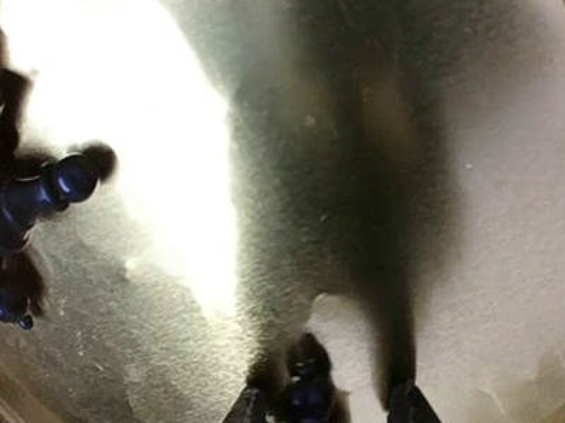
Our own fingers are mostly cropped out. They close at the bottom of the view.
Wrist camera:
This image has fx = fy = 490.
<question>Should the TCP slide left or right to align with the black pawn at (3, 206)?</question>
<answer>left</answer>
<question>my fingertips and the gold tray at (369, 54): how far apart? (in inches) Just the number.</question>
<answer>2.8</answer>
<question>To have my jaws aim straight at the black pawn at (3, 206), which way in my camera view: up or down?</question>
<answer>up</answer>
